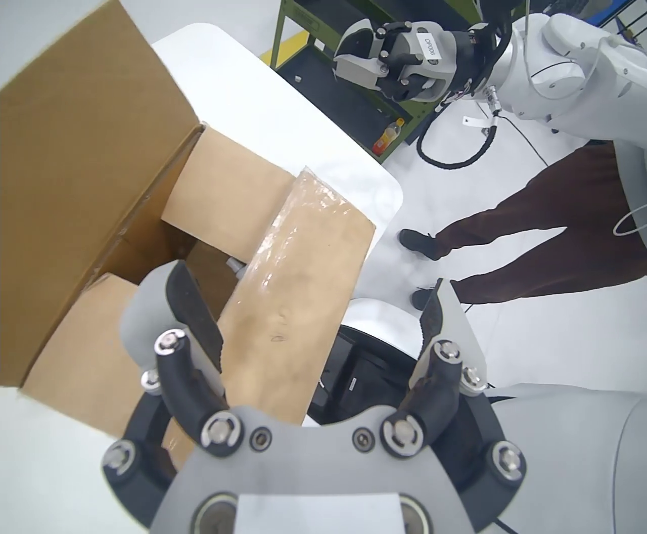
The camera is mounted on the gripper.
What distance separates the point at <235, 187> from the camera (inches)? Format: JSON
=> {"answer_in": 10.7}
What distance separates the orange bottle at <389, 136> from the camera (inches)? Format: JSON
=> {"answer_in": 43.6}
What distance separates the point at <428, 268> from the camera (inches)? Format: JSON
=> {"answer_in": 50.6}
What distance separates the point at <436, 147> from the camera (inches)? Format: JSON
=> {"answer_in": 57.0}
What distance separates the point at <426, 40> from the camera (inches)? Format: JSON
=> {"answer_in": 8.9}
